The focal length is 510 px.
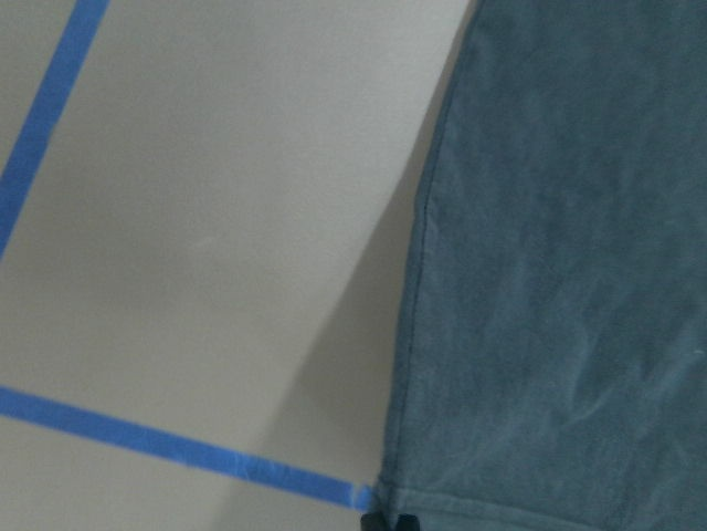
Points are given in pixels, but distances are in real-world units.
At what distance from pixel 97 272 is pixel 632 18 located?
0.256m

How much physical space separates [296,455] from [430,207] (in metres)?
0.115

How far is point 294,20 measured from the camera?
0.203 meters

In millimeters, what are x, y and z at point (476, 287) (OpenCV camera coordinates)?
(52, 8, 217)

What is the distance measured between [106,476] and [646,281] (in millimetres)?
242

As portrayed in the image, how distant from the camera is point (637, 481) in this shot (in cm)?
23.3

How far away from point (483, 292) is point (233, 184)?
11.2 cm

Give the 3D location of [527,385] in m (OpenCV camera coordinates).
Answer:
(0.074, 0.050, 0.219)

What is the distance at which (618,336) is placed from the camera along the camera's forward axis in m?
0.233

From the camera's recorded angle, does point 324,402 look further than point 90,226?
Yes

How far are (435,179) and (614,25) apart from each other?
0.114m

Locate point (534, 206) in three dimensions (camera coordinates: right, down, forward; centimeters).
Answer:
(7.9, -2.7, 22.6)

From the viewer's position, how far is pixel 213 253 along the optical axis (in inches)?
7.79

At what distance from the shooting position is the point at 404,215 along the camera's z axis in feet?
0.701

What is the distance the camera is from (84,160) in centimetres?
18.7

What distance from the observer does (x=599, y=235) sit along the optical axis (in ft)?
0.764

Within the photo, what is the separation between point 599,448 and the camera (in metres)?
0.230

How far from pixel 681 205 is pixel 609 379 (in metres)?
0.089

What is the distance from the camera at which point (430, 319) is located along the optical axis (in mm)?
212

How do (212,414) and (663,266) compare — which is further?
(663,266)

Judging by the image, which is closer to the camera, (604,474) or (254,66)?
(254,66)
